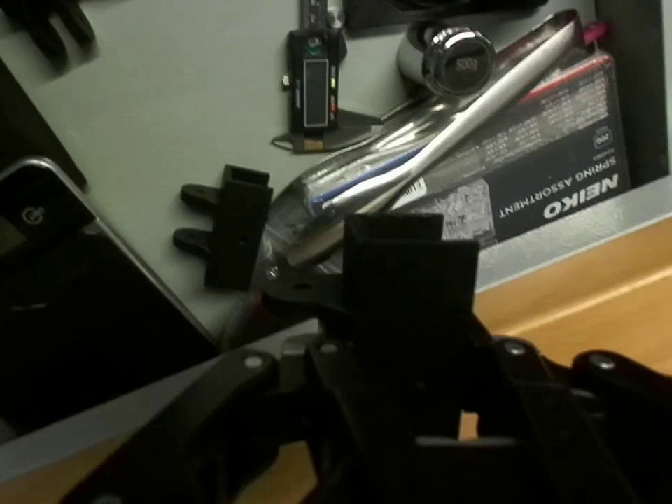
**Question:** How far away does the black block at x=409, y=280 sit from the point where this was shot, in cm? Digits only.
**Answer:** 13.9

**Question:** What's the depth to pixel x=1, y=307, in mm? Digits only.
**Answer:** 320

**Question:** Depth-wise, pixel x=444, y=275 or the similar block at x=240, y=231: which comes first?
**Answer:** pixel x=444, y=275

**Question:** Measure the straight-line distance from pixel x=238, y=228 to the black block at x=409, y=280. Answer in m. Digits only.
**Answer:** 0.213

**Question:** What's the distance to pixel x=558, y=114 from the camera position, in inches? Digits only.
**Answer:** 13.4

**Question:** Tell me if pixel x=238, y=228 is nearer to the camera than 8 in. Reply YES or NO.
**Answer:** NO

